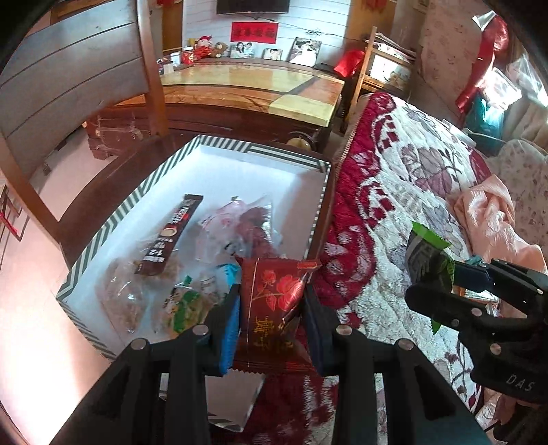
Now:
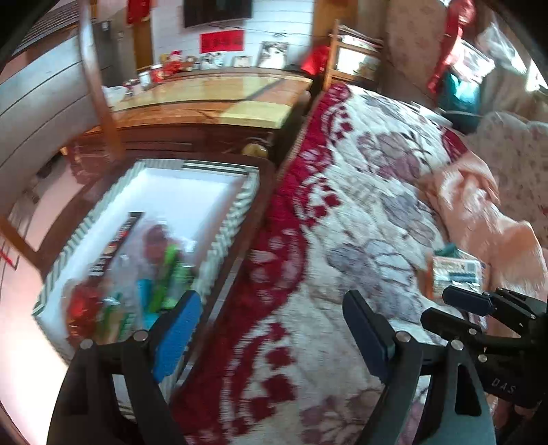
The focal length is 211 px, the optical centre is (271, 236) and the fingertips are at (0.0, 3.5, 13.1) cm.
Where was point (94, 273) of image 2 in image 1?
[151, 258]
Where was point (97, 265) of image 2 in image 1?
[153, 248]
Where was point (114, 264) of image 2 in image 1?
[176, 248]
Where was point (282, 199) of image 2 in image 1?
[342, 197]
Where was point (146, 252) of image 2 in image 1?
[236, 235]
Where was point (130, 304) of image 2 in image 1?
[210, 291]
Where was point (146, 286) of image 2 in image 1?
[232, 272]
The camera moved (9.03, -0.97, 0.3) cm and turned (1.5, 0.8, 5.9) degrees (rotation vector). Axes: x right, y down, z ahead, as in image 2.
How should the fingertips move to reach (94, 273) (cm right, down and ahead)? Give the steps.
Same point in image 1: (151, 258)
Lens distortion: too large to triangulate
Depth ≈ 16.5 cm
Right of the camera ≈ -19.1 cm
Down from the camera ≈ 4.0 cm
Offset = (right, down, depth) - fingertips = (-19.1, 4.0, 16.5) - (0.0, 3.5, 13.1) = (-19.1, 0.5, 3.4) cm
Between the fingers? no
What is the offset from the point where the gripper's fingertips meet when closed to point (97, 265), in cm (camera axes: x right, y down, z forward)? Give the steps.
Same point in image 1: (153, 248)
Lens distortion: too large to triangulate
Depth ≈ 17.5 cm
Right of the camera ≈ -19.4 cm
Down from the camera ≈ 3.2 cm
Offset = (right, down, depth) - fingertips = (-19.4, 3.2, 17.5) - (0.0, 3.5, 13.1) = (-19.4, -0.3, 4.4) cm
Between the fingers? no
